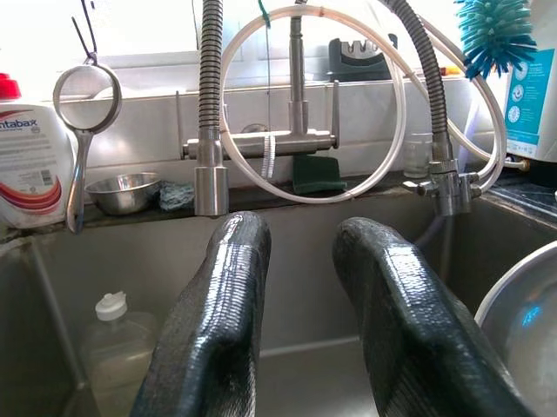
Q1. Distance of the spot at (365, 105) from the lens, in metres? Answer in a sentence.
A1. The depth of the spot at (365, 105) is 0.462 m.

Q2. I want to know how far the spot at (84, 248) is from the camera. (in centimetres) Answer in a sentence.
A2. The range from the camera to the spot at (84, 248) is 39.4 cm.

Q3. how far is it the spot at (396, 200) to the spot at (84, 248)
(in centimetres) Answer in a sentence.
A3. Going straight from the spot at (396, 200) to the spot at (84, 248) covers 37.9 cm.

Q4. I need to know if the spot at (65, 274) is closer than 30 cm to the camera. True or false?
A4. false

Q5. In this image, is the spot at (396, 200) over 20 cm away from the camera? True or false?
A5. true

